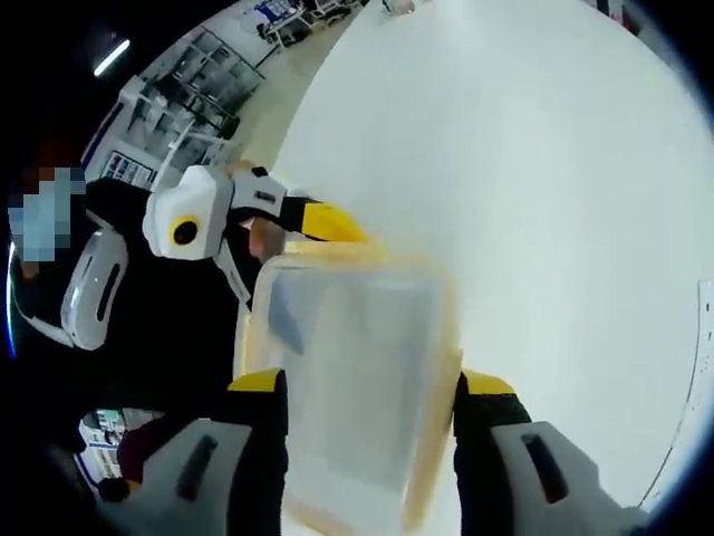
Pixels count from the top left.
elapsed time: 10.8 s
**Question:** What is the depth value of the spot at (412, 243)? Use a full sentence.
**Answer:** Measured from the camera, the spot at (412, 243) is 20 centimeters away.

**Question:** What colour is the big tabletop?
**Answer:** The big tabletop is white.

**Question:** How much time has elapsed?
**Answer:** 10.8 s

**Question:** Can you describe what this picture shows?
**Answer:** A fisheye view from a gripper shows its two jaws at a shallow rectangular container by a large table, with another hand-held gripper at the container's far side and a room with shelves behind.

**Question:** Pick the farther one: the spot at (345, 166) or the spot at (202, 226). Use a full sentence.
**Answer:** From the camera's viewpoint, the farther of the spot at (345, 166) and the spot at (202, 226) is the spot at (345, 166).

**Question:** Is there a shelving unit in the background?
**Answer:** Yes, there is.

